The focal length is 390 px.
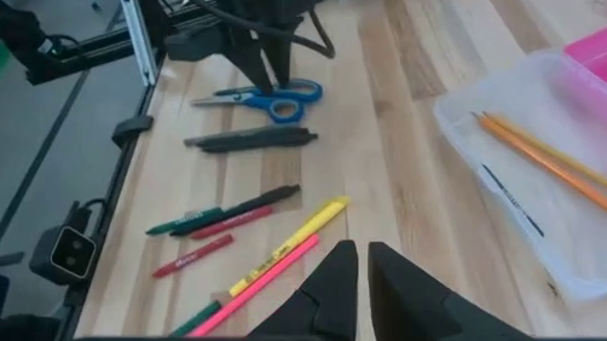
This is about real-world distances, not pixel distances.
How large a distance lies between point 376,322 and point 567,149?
0.333m

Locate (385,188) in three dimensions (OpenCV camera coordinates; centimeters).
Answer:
(7.8, 1.7, 37.5)

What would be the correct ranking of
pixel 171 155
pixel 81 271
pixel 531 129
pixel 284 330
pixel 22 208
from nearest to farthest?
1. pixel 284 330
2. pixel 531 129
3. pixel 81 271
4. pixel 171 155
5. pixel 22 208

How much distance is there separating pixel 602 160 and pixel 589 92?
2.56 inches

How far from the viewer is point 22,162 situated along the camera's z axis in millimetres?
2327

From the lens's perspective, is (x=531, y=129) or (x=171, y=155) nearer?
(x=531, y=129)

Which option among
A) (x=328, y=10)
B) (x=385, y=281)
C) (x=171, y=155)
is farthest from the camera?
(x=328, y=10)

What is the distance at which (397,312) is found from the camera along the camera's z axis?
7.5 cm

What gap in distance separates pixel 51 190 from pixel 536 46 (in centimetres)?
226.7

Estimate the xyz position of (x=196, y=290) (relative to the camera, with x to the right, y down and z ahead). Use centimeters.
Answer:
(-9.9, 11.2, 36.6)

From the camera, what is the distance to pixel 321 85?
504 millimetres

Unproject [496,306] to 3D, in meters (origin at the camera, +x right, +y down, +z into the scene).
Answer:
(0.142, 0.100, 0.277)

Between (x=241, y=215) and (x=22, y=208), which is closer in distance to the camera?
(x=241, y=215)

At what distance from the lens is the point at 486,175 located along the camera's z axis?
0.326 metres

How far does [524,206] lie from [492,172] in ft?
0.141

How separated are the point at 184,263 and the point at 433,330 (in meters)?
0.362

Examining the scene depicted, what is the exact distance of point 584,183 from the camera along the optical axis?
1.011 ft

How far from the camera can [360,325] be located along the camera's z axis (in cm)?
29.9

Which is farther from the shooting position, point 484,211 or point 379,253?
point 484,211

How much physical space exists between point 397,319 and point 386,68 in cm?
44.7

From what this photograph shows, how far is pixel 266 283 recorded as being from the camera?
0.346 m

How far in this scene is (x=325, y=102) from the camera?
0.481 meters

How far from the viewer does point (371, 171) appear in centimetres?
39.3
